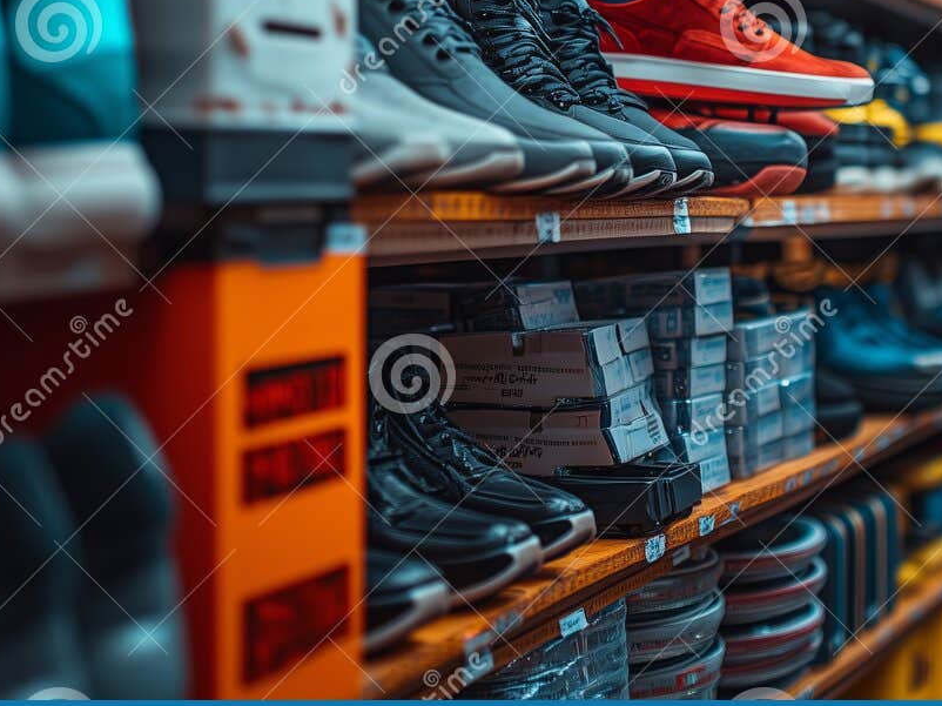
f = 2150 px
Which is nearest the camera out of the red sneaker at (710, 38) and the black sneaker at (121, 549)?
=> the black sneaker
